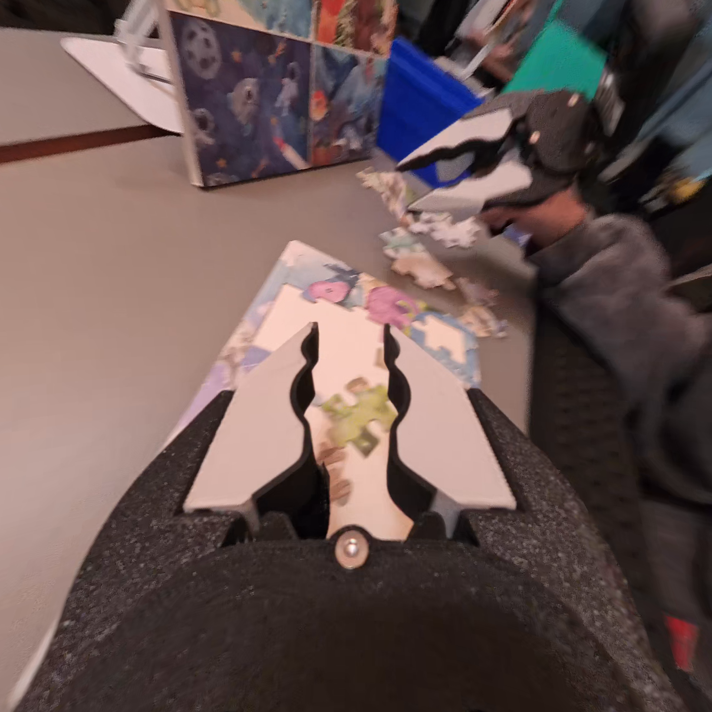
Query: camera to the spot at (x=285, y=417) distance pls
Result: About 83 millimetres from the camera.
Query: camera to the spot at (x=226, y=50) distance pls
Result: About 238 millimetres from the camera.
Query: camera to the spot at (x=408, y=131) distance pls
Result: About 465 millimetres from the camera.
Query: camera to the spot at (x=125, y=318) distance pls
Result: About 187 millimetres from the camera.
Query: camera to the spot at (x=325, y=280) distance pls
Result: About 279 millimetres from the camera.
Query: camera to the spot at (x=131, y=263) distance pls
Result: About 209 millimetres from the camera.
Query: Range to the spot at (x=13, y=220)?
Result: Estimated at 192 millimetres.
